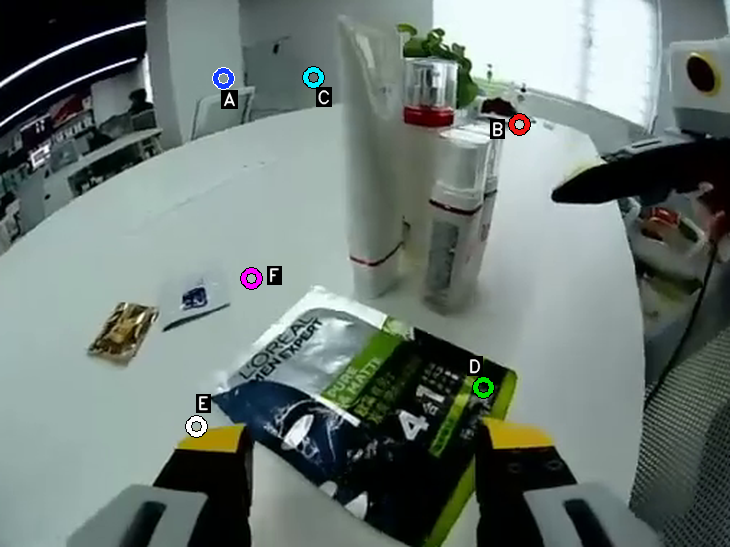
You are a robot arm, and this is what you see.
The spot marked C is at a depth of 100.8 in.
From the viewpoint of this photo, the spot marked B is 39.8 in away.
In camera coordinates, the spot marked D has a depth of 6.4 in.
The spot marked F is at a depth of 9.9 in.
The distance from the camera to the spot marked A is 87.1 in.
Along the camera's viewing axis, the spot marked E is 5.6 in out.
